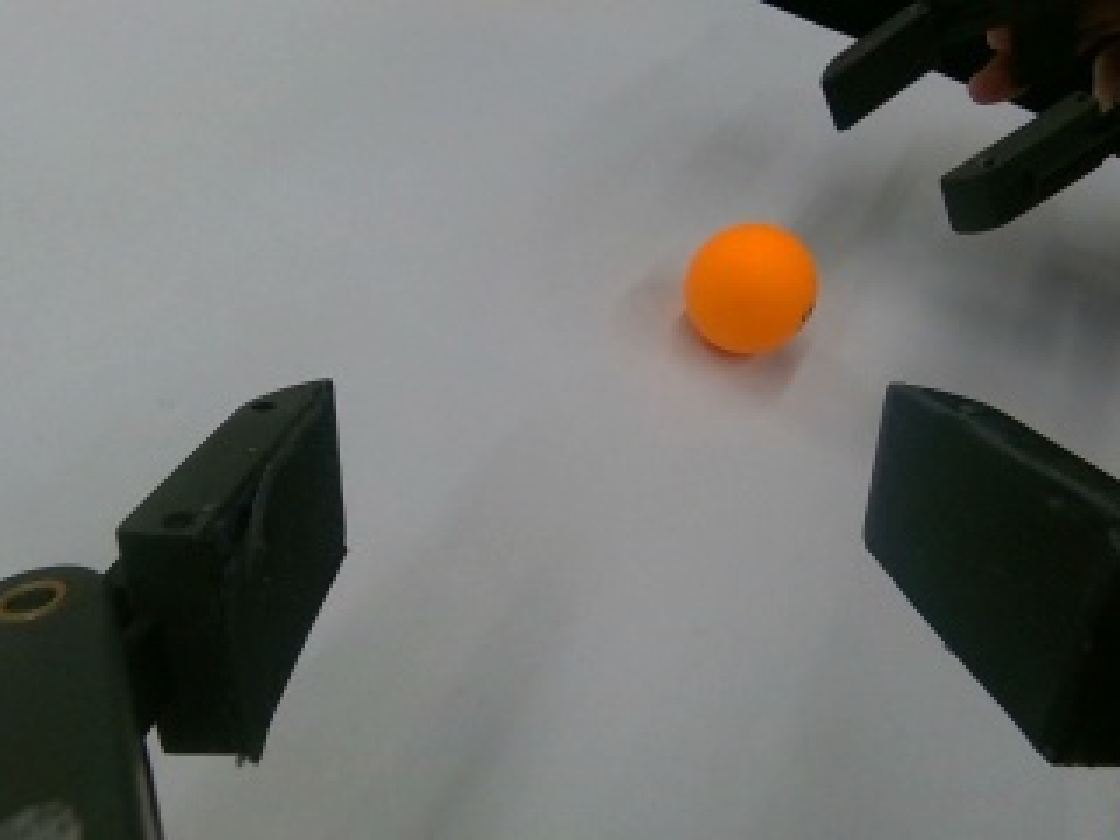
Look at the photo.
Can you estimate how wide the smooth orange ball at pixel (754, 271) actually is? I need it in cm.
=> roughly 3.9 cm
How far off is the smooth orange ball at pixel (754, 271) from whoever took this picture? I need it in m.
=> roughly 0.222 m
